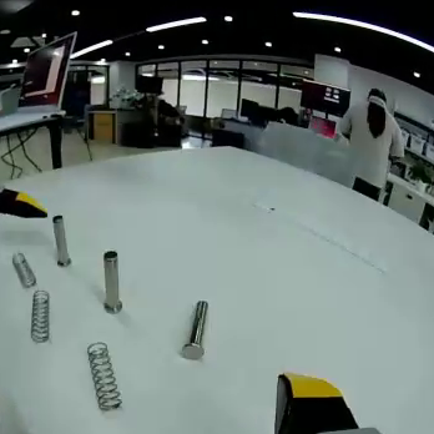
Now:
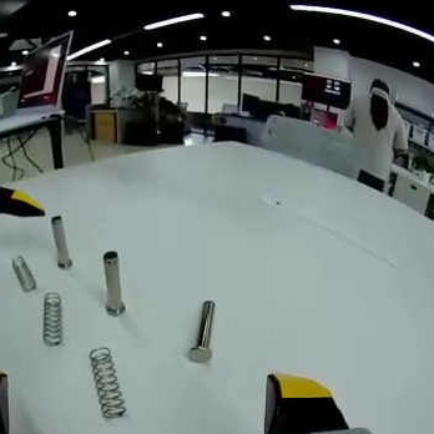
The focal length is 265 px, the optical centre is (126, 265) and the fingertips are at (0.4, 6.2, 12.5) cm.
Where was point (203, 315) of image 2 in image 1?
[197, 314]
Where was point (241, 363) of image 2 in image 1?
[233, 362]
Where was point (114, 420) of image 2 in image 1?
[110, 413]
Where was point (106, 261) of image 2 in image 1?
[106, 260]
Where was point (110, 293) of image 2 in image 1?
[108, 291]
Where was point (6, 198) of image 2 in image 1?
[11, 200]
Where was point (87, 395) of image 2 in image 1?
[84, 389]
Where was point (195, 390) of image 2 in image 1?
[188, 387]
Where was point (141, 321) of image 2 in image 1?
[138, 318]
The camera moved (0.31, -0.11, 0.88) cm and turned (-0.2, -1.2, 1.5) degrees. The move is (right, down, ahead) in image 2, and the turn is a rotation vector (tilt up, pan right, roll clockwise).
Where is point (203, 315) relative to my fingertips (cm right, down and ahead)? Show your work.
Same point in image 1: (197, 314)
Lens distortion: small
Without the rotation = (197, 314) rotated by (0.2, 1.2, -1.5) degrees = (204, 311)
Shift in y = 311 − 315 = -4 px, too small to triangulate
Depth ≈ 21.5 cm
Right of the camera ≈ 6.6 cm
Down from the camera ≈ 4.2 cm
Offset = (right, down, depth) − fingertips = (6.6, 4.2, 21.5) − (0.4, 6.2, 12.5) = (6.2, -2.0, 9.0) cm
If I closed now, would that point be between the fingertips? no
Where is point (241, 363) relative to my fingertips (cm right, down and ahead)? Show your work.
Same point in image 1: (233, 362)
Lens distortion: too large to triangulate
Depth ≈ 17.8 cm
Right of the camera ≈ 8.8 cm
Down from the camera ≈ 7.5 cm
Offset = (right, down, depth) − fingertips = (8.8, 7.5, 17.8) − (0.4, 6.2, 12.5) = (8.4, 1.3, 5.3) cm
If I closed now, would that point be between the fingertips? no
